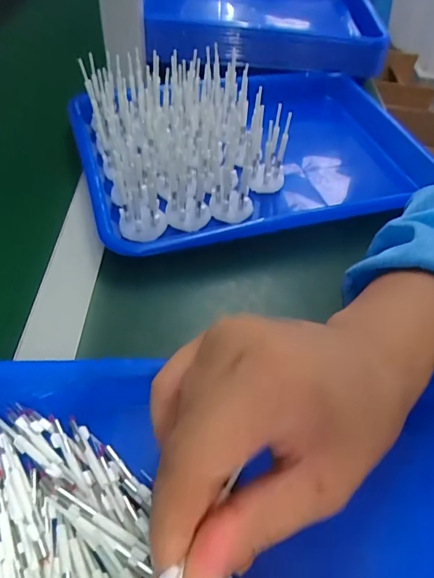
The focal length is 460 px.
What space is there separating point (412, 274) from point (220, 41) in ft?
1.28

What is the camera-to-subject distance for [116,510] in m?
0.24

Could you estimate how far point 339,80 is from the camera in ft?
1.83

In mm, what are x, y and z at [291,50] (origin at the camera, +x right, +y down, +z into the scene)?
(90, -288, 544)

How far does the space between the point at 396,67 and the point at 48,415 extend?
1.36 m

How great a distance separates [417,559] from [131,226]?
305mm

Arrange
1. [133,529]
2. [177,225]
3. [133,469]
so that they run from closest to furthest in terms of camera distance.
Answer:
1. [133,529]
2. [133,469]
3. [177,225]

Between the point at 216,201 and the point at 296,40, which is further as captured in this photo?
the point at 296,40

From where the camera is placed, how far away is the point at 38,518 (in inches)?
9.28

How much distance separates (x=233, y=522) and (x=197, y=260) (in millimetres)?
242

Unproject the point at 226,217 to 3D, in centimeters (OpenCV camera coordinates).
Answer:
(0.8, -6.2, 39.4)

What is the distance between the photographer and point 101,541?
227 millimetres

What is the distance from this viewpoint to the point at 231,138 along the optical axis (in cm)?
47.1

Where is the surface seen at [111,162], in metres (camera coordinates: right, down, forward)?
(-0.093, -0.113, 0.409)

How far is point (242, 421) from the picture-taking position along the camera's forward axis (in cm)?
15.4

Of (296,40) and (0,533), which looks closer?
(0,533)

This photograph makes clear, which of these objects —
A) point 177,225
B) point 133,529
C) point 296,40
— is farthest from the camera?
point 296,40

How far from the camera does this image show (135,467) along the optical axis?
0.852 feet

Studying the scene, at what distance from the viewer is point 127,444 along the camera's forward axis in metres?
0.27

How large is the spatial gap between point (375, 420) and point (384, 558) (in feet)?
0.53

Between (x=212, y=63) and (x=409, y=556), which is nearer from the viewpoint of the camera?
(x=409, y=556)

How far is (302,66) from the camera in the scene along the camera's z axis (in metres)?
0.56

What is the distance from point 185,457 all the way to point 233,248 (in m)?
0.25
